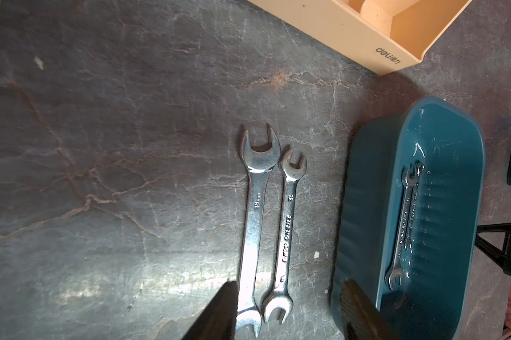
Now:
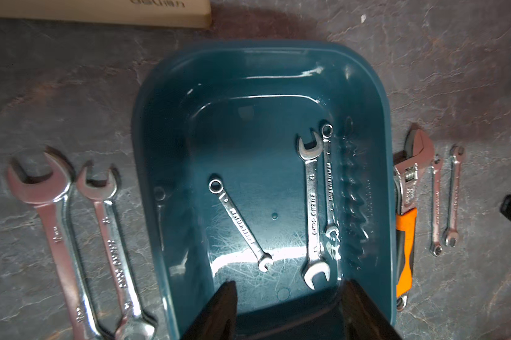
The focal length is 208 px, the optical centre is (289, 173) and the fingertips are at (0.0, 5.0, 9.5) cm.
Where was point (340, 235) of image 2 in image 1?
[412, 248]
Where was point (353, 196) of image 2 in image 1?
[429, 219]
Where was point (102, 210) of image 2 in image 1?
[290, 188]
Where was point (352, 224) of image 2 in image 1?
[426, 240]
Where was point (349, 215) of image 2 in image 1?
[423, 233]
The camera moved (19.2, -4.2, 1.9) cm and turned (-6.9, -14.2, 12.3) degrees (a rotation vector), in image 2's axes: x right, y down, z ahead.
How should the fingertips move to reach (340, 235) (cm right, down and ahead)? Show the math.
In image 1: (412, 248)
Lens distortion: small
Corrected for the turn = (412, 248) rotated by (6.9, 14.2, -12.3) degrees = (504, 195)
Disparity in x = 504 - 340 = 164 px
Pixels from centre = 504 - 289 = 215 px
Depth = (focal length · move right - pixels from centre · move ahead) / disparity = (208 · 19.2 - 215 · 1.9) / 164 = (3993.6 - 408.5) / 164 = 3585.1 / 164 = 21.9 cm
Right of the camera ≈ 5.4 cm
Down from the camera ≈ 6.2 cm
From the fingertips = (right, down, depth) - fingertips = (5.4, 6.2, 21.9) - (0.0, 5.0, 9.5) = (5.4, 1.2, 12.4) cm
Would closing now pinch that exact spot? no
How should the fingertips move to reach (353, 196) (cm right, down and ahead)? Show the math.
In image 1: (429, 219)
Lens distortion: small
Corrected for the turn = (429, 219) rotated by (6.9, 14.2, -12.3) degrees = (524, 157)
Disparity in x = 524 - 353 = 171 px
Pixels from centre = 524 - 289 = 235 px
Depth = (focal length · move right - pixels from centre · move ahead) / disparity = (208 · 19.2 - 235 · 1.9) / 171 = (3993.6 - 446.5) / 171 = 3547.1 / 171 = 20.7 cm
Right of the camera = (x - centre x) · depth / focal length = (353 - 289) · 20.7 / 208 = 6.4 cm
Down from the camera = (y - centre y) · depth / focal length = (196 - 173) · 20.7 / 208 = 2.3 cm
From the fingertips = (right, down, depth) - fingertips = (6.4, 2.3, 20.7) - (0.0, 5.0, 9.5) = (6.4, -2.7, 11.2) cm
Would closing now pinch that exact spot? no
